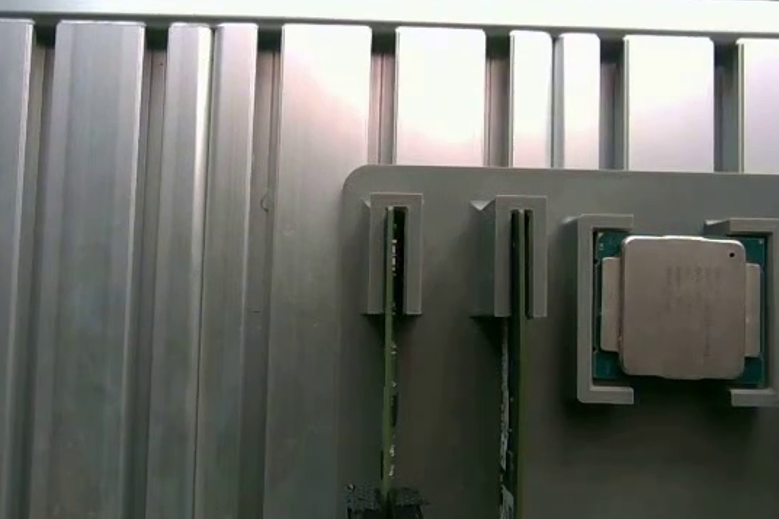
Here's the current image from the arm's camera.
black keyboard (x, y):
Not visible.
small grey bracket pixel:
[394, 252]
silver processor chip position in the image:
[682, 307]
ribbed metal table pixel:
[109, 297]
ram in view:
Yes.
